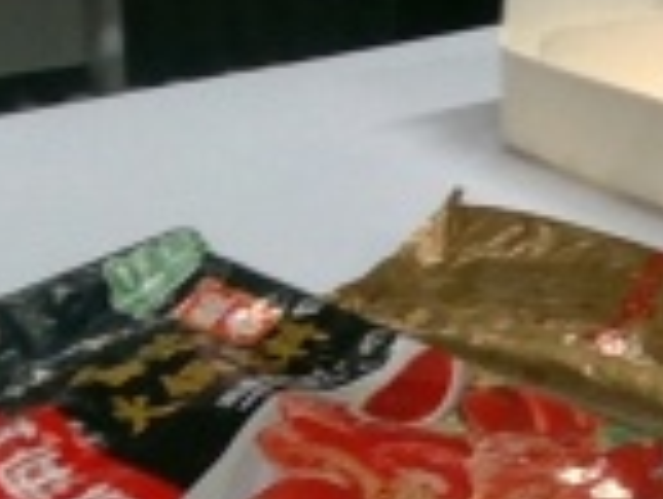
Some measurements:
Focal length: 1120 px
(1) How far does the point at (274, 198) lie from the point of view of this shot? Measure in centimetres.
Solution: 48.7 centimetres
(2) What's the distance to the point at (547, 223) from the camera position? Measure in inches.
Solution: 15.4 inches
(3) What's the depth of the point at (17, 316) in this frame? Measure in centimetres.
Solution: 32.9 centimetres
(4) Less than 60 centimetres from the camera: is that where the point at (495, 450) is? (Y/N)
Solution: Y
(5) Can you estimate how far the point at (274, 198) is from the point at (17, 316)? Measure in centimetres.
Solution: 17.7 centimetres
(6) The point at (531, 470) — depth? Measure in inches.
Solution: 9.8 inches
